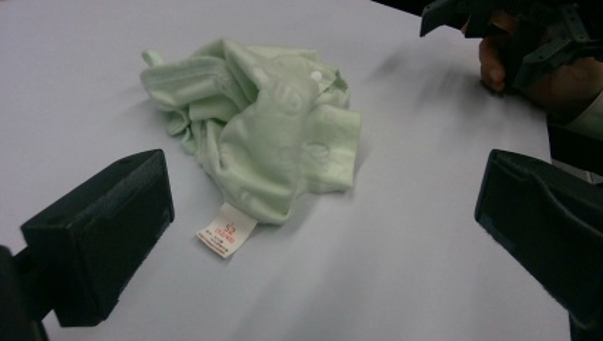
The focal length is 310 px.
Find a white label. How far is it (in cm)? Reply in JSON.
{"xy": [225, 230], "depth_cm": 15.6}
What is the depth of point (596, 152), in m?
0.315
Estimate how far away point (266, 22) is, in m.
0.380
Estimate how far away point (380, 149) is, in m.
0.228
